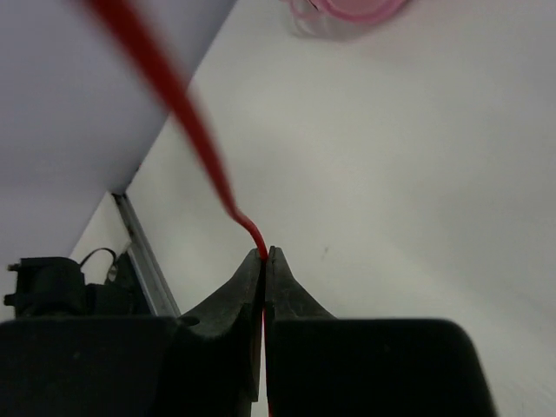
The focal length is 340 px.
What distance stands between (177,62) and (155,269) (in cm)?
38.0

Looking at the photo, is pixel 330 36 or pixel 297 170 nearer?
pixel 297 170

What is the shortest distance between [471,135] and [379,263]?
0.118 metres

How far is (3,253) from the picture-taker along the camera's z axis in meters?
0.651

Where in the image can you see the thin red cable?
[191,139]

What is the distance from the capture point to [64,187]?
64.4cm

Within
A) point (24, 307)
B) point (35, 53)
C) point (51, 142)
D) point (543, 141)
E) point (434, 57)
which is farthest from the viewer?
point (51, 142)

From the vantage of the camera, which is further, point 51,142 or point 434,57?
point 51,142

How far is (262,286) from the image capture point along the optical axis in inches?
4.23

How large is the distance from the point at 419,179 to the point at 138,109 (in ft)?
1.805

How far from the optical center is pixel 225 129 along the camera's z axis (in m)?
0.474

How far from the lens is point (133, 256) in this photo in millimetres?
539

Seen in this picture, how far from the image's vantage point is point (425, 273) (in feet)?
0.809

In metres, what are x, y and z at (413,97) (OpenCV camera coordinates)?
(0.115, -0.098, 0.294)

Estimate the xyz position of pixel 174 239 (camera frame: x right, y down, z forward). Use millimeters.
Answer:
(-149, 40, 485)

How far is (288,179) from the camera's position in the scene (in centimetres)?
36.5

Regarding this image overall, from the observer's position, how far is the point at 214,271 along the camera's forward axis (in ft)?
1.331

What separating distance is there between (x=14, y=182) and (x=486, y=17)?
2.358 ft
